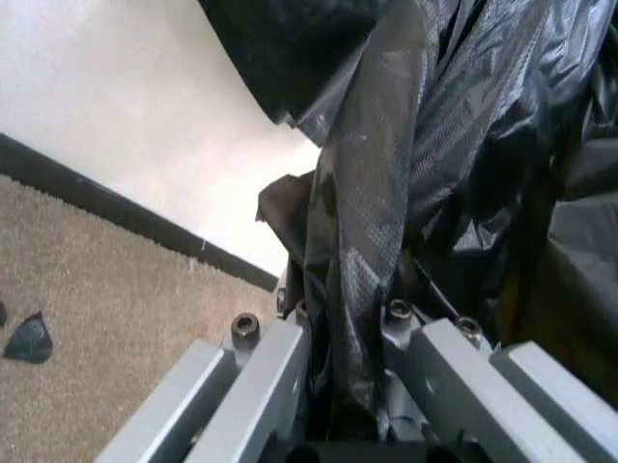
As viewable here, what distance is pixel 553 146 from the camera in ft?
0.466

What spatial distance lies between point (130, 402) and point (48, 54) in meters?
0.356

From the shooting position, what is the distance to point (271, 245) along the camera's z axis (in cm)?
70.6

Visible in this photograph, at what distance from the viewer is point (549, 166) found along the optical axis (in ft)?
0.474

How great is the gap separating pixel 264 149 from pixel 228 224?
0.587ft

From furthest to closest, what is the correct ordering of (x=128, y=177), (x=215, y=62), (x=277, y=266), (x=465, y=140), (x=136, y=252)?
(x=277, y=266) → (x=136, y=252) → (x=128, y=177) → (x=215, y=62) → (x=465, y=140)

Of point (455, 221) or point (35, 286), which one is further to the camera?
point (35, 286)

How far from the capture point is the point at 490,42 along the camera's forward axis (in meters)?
0.125

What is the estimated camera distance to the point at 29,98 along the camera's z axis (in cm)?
33.5

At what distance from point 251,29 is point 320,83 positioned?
65 millimetres

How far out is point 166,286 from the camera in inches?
22.67

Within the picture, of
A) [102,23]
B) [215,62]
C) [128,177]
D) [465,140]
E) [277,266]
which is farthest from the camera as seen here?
[277,266]

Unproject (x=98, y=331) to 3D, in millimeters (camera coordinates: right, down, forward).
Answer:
(-300, 107, 445)

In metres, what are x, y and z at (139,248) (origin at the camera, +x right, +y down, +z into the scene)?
(-0.292, 0.021, 0.543)

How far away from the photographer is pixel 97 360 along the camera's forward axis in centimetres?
43.4

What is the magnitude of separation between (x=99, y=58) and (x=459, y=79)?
0.346m

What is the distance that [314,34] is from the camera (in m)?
0.238

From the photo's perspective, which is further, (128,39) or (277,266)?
(277,266)

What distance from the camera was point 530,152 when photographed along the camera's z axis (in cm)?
14.1

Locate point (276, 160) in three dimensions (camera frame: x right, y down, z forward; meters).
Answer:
(-0.047, -0.085, 0.493)

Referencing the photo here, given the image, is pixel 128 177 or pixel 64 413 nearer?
pixel 64 413

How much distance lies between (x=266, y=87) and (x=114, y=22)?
0.165 m

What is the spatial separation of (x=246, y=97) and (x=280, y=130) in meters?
0.068
